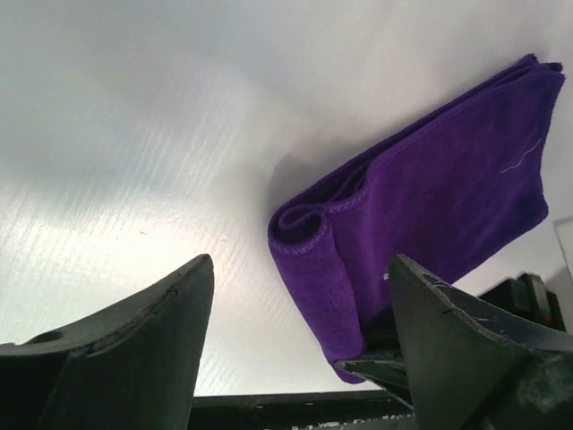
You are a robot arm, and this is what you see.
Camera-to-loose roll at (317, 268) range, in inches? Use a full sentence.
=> The loose roll at (317, 268) lies at roughly 7.9 inches from the camera.
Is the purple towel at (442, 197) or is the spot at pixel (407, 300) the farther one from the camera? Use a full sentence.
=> Measured from the camera, the farther of the purple towel at (442, 197) and the spot at pixel (407, 300) is the purple towel at (442, 197).
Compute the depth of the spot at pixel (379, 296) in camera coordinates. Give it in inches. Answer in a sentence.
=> The distance between the camera and the spot at pixel (379, 296) comes out to 10.0 inches.
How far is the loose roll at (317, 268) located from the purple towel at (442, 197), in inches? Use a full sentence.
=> distance from the loose roll at (317, 268) to the purple towel at (442, 197) is roughly 5.1 inches
